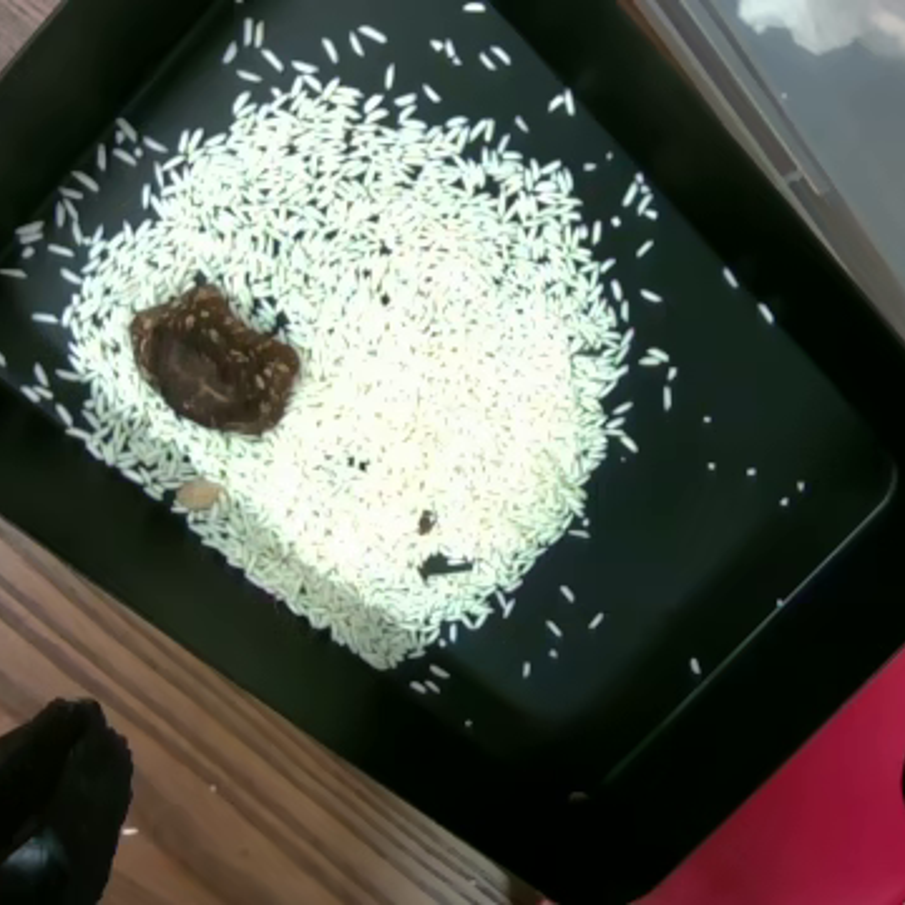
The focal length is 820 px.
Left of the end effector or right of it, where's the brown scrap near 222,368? From what I can see, left.
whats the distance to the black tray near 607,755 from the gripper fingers It's 20 cm.
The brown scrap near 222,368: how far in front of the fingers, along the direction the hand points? Around 13 cm forward.
